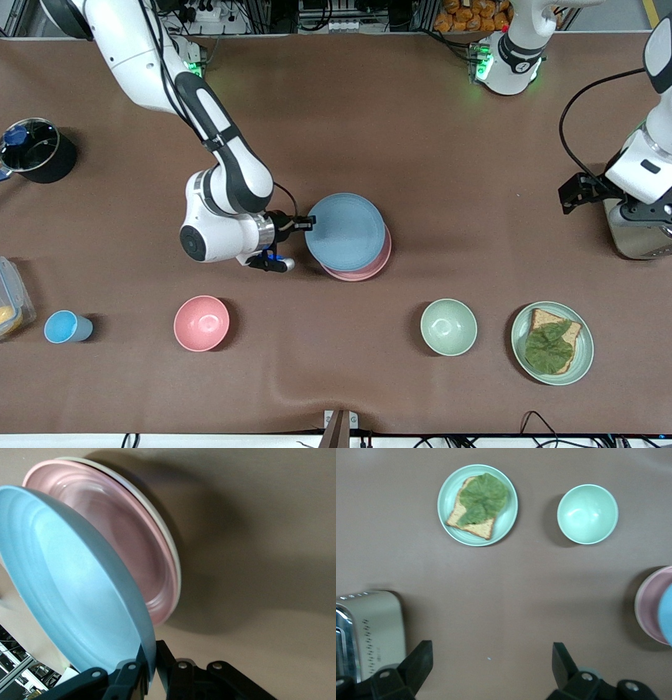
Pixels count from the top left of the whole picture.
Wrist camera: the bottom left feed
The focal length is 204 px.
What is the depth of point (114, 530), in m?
0.202
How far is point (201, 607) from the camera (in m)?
0.238
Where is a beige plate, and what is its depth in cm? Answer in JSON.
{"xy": [157, 516], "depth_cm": 16.1}
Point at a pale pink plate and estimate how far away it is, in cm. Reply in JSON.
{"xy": [121, 537], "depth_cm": 20.4}
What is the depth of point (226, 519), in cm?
16.3
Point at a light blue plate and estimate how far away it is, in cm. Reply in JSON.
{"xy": [68, 579], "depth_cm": 20.0}
